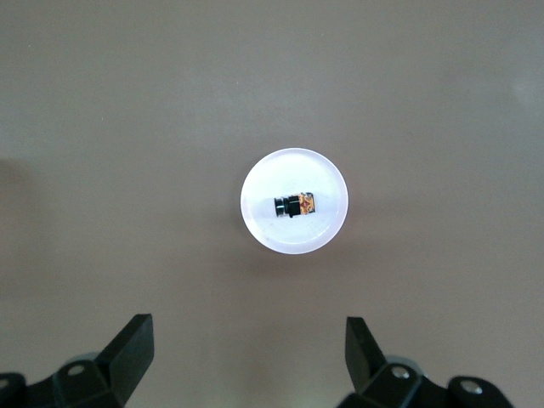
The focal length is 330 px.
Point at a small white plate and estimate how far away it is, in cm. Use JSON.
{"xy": [293, 236], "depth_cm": 59.1}
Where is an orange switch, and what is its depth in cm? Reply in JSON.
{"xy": [297, 206], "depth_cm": 55.4}
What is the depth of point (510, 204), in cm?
58.3
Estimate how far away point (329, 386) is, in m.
0.636
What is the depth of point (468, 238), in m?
0.592
